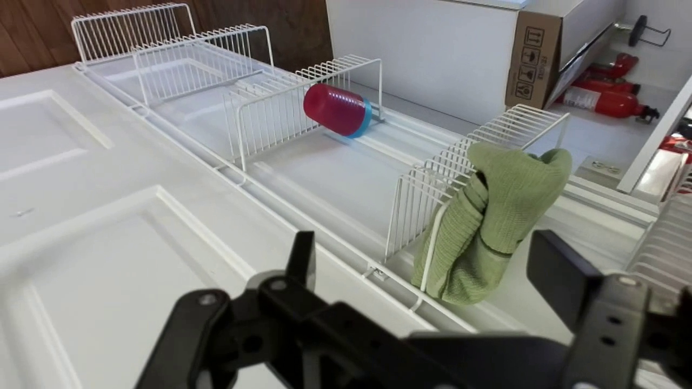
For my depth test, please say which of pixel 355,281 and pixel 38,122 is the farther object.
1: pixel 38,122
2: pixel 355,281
1
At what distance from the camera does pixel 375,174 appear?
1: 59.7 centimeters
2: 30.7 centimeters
1
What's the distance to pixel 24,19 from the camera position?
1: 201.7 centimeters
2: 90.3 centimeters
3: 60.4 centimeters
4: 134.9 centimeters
2
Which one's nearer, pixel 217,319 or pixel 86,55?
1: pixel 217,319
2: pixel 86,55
1
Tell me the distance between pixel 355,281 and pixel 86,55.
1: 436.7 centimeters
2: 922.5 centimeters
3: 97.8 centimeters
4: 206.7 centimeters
3
